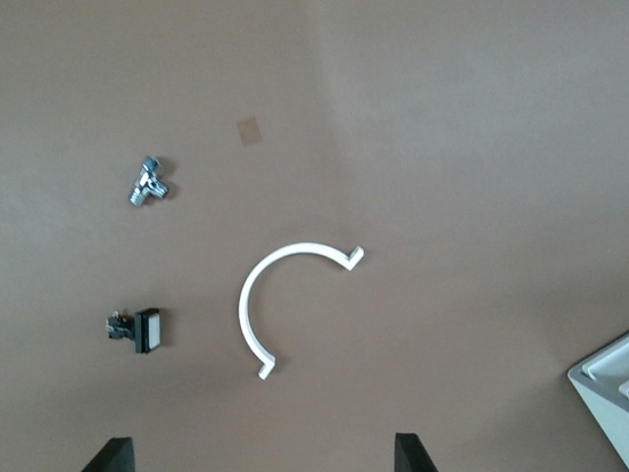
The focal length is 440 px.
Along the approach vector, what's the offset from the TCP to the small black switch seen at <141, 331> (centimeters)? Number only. 35.1
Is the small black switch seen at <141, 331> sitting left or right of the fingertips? left
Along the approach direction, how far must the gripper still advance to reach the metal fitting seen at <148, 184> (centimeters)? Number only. 35.5
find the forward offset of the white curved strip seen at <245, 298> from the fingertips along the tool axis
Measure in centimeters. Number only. 36.5
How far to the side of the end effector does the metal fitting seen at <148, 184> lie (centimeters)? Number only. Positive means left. 15.9
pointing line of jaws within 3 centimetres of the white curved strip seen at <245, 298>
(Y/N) N.
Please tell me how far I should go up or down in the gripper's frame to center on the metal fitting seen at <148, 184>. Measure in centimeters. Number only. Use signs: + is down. -13.9
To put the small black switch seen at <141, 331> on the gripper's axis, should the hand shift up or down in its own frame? down
